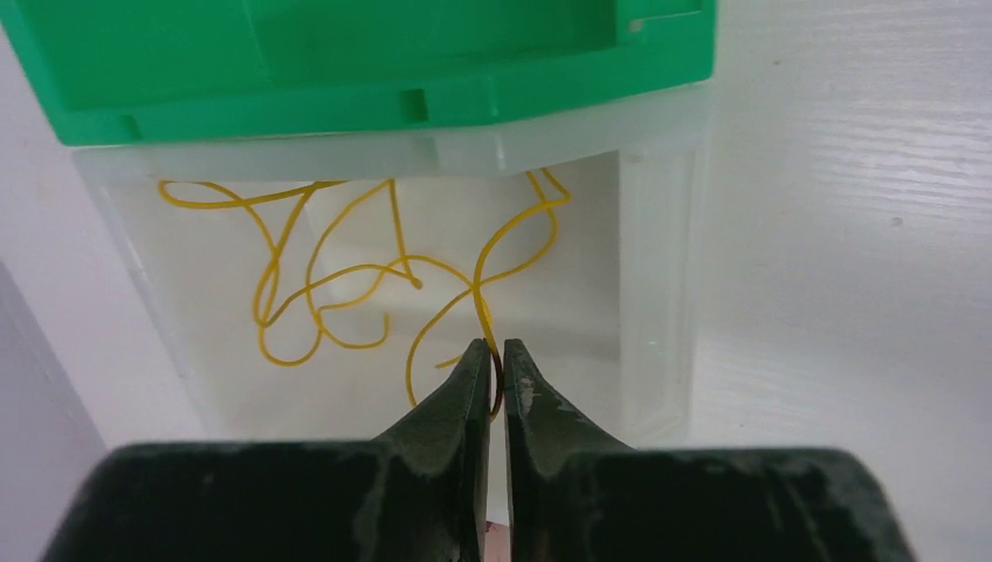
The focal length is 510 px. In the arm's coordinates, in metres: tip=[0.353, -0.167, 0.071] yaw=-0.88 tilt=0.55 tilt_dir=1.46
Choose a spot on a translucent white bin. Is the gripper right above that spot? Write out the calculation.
Translucent white bin: pixel (593, 307)
Going straight down, the gripper lands at: (558, 263)
Gap right in the picture ≈ 0.016 m
Gap up in the picture ≈ -0.017 m
Picture right, in the arm's axes = (cos(yaw), sin(yaw)) = (cos(-0.88), sin(-0.88)) = (0.637, -0.771)
Picture up, in the arm's axes = (-sin(yaw), cos(yaw)) = (0.771, 0.637)
Move = gap right · picture right + gap up · picture up = 0.016 · (0.637, -0.771) + (-0.017) · (0.771, 0.637) = (-0.003, -0.023) m
New position = tip + move = (0.353, -0.167) + (-0.003, -0.023) = (0.350, -0.190) m
Distance to move = √((-0.003)² + (-0.023)²) = 0.023 m
Lined up (within 0.02 m)? 0.023 ≥ 0.02, so no
